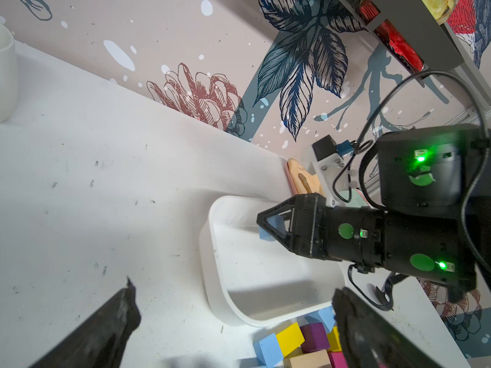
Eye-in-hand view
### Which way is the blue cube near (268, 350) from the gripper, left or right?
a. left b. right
b

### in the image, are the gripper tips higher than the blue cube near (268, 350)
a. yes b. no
a

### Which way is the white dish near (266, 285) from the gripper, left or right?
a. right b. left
a

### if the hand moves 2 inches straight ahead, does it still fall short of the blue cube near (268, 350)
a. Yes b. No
a

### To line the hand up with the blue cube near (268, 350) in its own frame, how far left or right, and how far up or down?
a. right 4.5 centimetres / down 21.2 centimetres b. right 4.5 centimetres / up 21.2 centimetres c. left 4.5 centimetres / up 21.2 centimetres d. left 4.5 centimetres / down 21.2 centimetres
a

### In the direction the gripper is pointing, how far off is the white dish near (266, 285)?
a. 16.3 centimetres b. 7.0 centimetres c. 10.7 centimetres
a

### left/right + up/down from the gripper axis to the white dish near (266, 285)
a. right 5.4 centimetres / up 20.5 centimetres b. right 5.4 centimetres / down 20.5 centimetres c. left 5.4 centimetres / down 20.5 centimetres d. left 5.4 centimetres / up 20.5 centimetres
b

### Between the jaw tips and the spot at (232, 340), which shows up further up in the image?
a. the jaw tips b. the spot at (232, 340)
a

